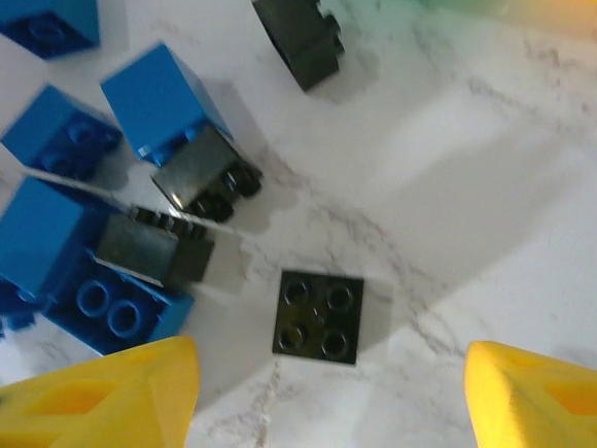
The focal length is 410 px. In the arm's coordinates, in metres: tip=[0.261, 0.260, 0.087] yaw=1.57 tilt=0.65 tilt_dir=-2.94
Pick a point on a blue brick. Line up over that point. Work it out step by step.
Blue brick: pixel (60, 136)
Going straight down, the gripper lands at: (354, 335)
Error right in the picture ≈ -0.119 m
Error up in the picture ≈ 0.077 m
Picture right, in the arm's axes = (cos(yaw), sin(yaw)) = (cos(1.57), sin(1.57)) = (0.001, 1.000)
Picture up, in the arm's axes = (-sin(yaw), cos(yaw)) = (-1.000, 0.001)
Move = error right × picture right + error up × picture up = -0.119 × (0.001, 1.000) + 0.077 × (-1.000, 0.001) = (-0.077, -0.119) m
Target = tip + move = (0.261, 0.260) + (-0.077, -0.119) = (0.184, 0.141) m
Length of the move = √((-0.077)² + (-0.119)²) = 0.142 m
Lined up already (within 0.02 m)? 0.142 ≥ 0.02, so no
